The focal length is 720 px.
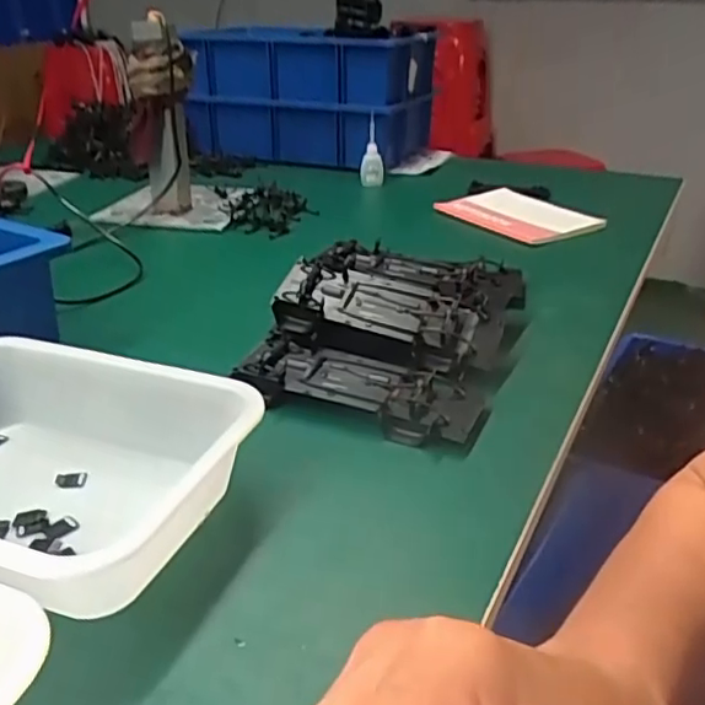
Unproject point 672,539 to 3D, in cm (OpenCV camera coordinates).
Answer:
(13.8, 8.1, 30.9)

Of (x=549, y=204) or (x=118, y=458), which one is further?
(x=549, y=204)

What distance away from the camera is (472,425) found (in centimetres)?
52.2

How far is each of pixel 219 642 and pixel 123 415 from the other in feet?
0.645

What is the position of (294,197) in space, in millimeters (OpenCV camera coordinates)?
(-86, -230, 1058)

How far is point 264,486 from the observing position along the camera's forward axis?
1.563 ft

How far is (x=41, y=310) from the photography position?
586mm

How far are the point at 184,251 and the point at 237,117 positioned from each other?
523 millimetres

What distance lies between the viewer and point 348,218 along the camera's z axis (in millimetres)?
1092

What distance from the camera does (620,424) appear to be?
132.8 centimetres

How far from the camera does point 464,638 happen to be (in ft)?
0.541

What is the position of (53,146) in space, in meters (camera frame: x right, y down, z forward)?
(-0.556, -0.383, 1.330)

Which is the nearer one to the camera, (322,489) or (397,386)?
(322,489)

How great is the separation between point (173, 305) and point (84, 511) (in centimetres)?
36.6

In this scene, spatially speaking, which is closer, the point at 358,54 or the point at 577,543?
the point at 577,543

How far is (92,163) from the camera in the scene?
123.9cm

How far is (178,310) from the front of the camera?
777 mm

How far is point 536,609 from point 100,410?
0.522m

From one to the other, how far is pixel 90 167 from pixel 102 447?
86.2 centimetres

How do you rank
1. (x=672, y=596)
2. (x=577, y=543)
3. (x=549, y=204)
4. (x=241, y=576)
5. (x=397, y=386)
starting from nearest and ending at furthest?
(x=672, y=596) → (x=241, y=576) → (x=397, y=386) → (x=577, y=543) → (x=549, y=204)

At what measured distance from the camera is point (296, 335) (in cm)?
61.0

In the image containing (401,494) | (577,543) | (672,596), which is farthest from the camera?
(577,543)

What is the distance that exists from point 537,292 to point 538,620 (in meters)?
0.352
